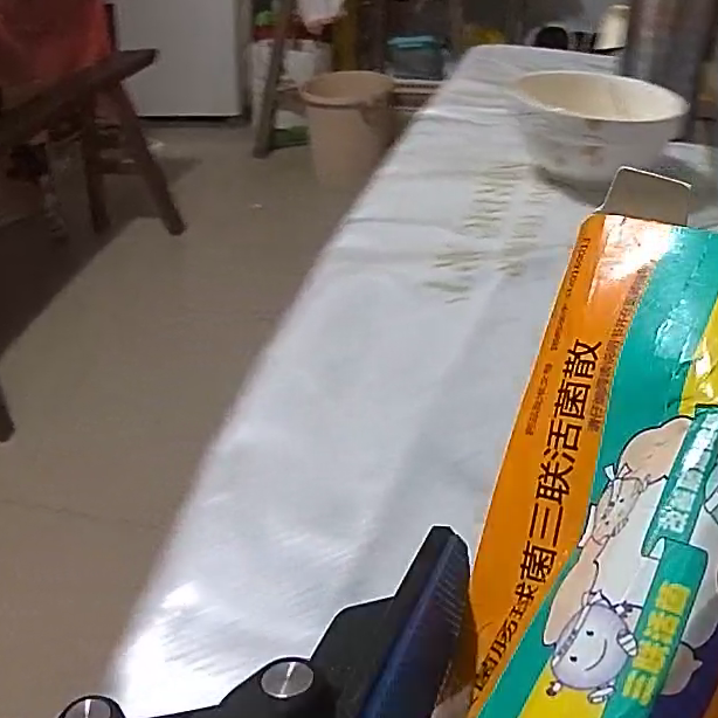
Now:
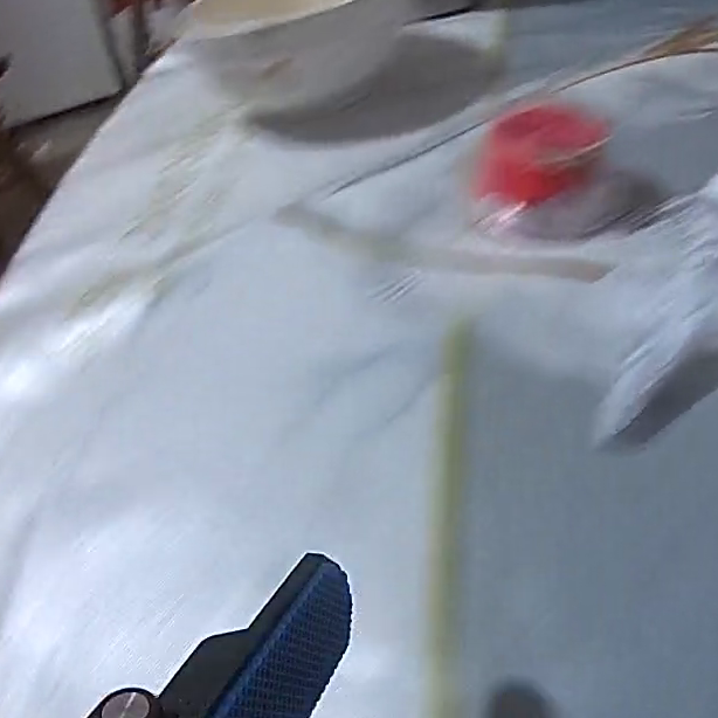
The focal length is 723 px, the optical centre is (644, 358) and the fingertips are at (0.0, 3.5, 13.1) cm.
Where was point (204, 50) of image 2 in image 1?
[540, 121]
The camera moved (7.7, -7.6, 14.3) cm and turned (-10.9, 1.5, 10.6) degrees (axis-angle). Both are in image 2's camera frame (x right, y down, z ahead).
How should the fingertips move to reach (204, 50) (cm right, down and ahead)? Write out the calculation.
Match in image 1: (540, 121)
Lens distortion: too large to triangulate
Estimated depth ≈ 23.8 cm
Right of the camera ≈ -18.2 cm
Down from the camera ≈ -12.7 cm
Offset = (right, down, depth) - fingertips = (-18.2, -12.7, 23.8) - (0.0, 3.5, 13.1) = (-18.2, -16.2, 10.7) cm
Would the fingertips close on that exact spot? no
